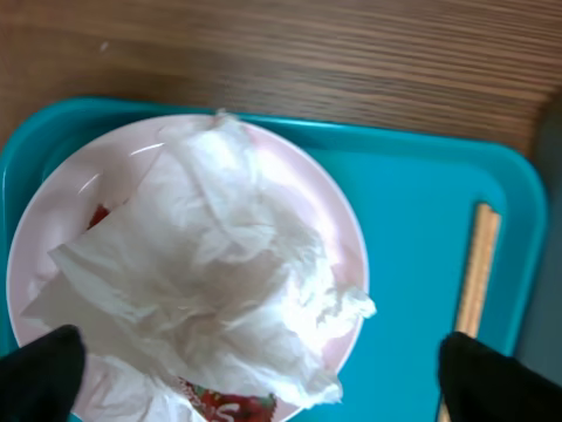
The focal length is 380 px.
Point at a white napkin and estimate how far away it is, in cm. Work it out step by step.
Location: (198, 271)
Opposite edges: (119, 207), (329, 401)
Apparent size = sqrt((329 - 119)^2 + (401 - 207)^2) = 286 px
Real size ≈ 14.0 cm
Depth = focal length * real size / apparent size = 380 * 14.0 / 286 = 18.6 cm
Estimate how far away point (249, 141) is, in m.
0.186
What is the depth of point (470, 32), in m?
0.214
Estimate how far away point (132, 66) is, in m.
0.195
